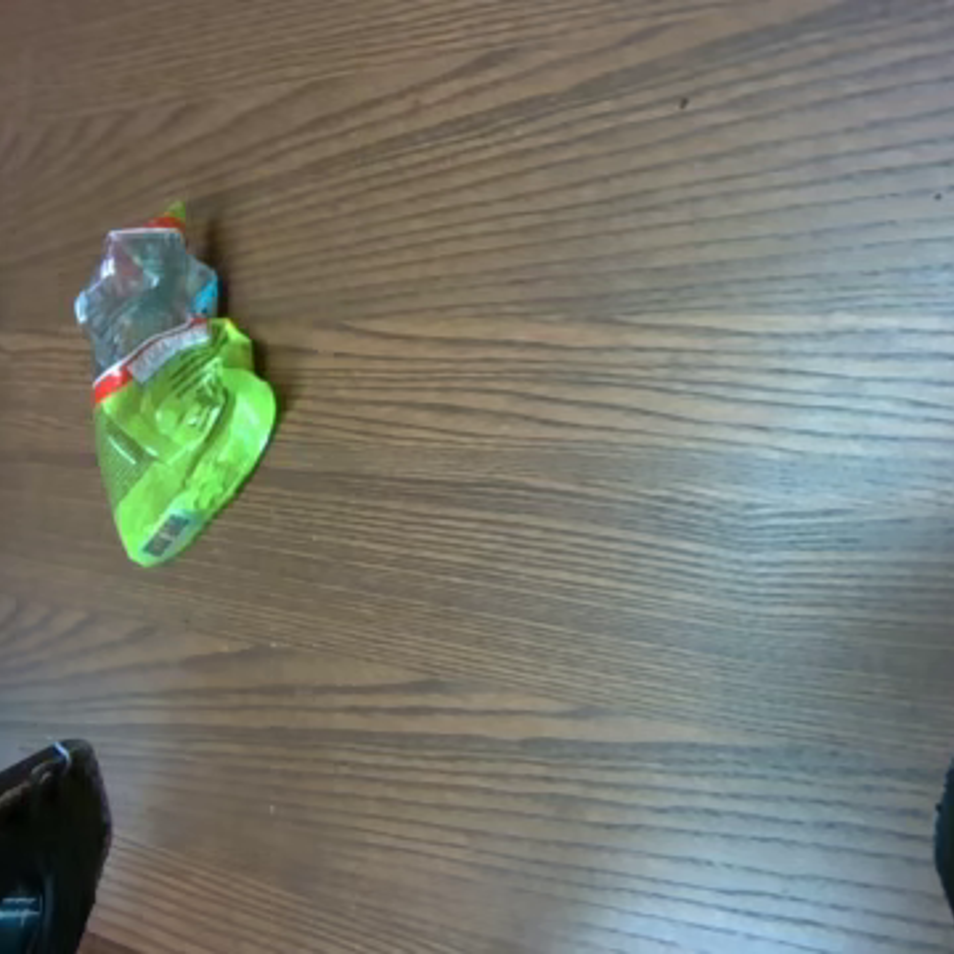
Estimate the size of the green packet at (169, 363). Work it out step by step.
Real span ~ 14.8 cm
Edge pixels: (136, 228), (209, 521)
Apparent span = sqrt((209 - 136)**2 + (521 - 228)**2) = 302 px
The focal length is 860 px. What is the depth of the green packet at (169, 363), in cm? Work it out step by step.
Depth = focal length * real span / apparent span = 860 * 14.8 / 302 = 42.1 cm
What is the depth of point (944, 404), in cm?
30.6
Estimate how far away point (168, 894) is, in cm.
46.7
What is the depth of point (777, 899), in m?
0.330
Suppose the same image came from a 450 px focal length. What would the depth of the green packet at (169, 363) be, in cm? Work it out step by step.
Depth = focal length * real span / apparent span = 450 * 14.8 / 302 = 22.1 cm
